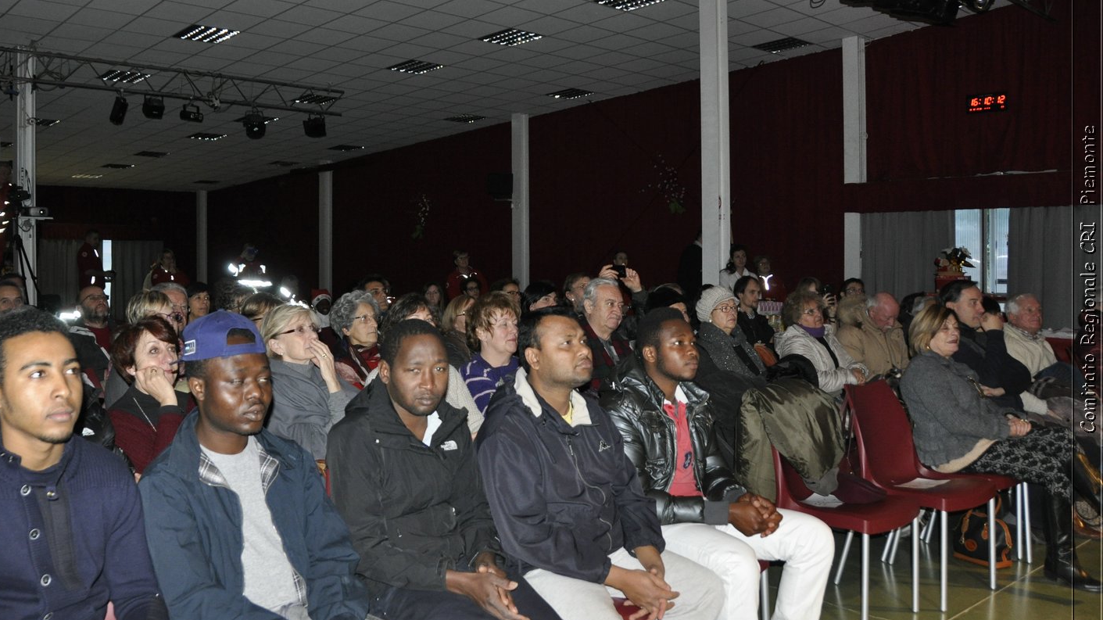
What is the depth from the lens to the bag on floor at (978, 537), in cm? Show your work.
Edge pixels: (998, 498), (998, 569)
Physical size parallel to the image plane: about 34.9 cm
Size in the image = 569 - 498 = 71 px
Focal length: about 850 px
Distance from the camera = focal length * physical size / size in the image = 850 * 34.9 / 71 = 417.8 cm
